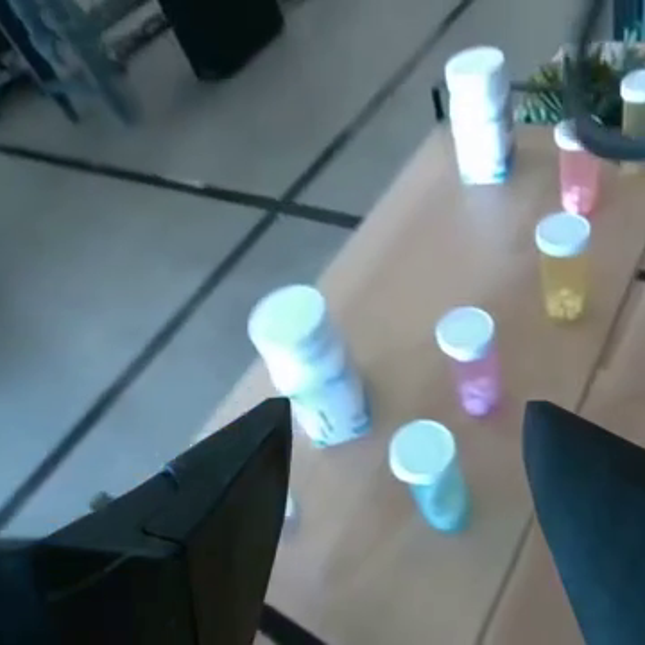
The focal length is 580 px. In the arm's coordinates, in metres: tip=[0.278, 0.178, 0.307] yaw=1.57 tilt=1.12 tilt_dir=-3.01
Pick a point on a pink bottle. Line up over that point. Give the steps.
Pink bottle: at (463, 332)
Where the gripper would land: below the picture
Gap right in the picture: about 0.004 m
Gap up in the picture: about 0.123 m
Picture right, in the arm's axes = (cos(yaw), sin(yaw)) = (cos(1.57), sin(1.57)) = (0.001, 1.000)
Picture up, in the arm's axes = (-sin(yaw), cos(yaw)) = (-1.000, 0.001)
Move = gap right * picture right + gap up * picture up = 0.004 * (0.001, 1.000) + 0.123 * (-1.000, 0.001) = (-0.123, 0.004) m
Goal = tip + move = (0.278, 0.178) + (-0.123, 0.004) = (0.155, 0.182) m
Length of the move = sqrt((-0.123)^2 + 0.004^2) = 0.123 m
Lined up to begin with (within 0.02 m)? 0.123 >= 0.02, so no
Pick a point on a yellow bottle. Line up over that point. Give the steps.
Yellow bottle: at (563, 232)
Where the gripper would land: below the picture
Gap right in the picture: about 0.062 m
Gap up in the picture: about 0.176 m
Picture right, in the arm's axes = (cos(yaw), sin(yaw)) = (cos(1.57), sin(1.57)) = (0.001, 1.000)
Picture up, in the arm's axes = (-sin(yaw), cos(yaw)) = (-1.000, 0.001)
Move = gap right * picture right + gap up * picture up = 0.062 * (0.001, 1.000) + 0.176 * (-1.000, 0.001) = (-0.176, 0.062) m
Goal = tip + move = (0.278, 0.178) + (-0.176, 0.062) = (0.102, 0.240) m
Length of the move = sqrt((-0.176)^2 + 0.062^2) = 0.187 m
Lined up to begin with (within 0.02 m)? 0.187 >= 0.02, so no
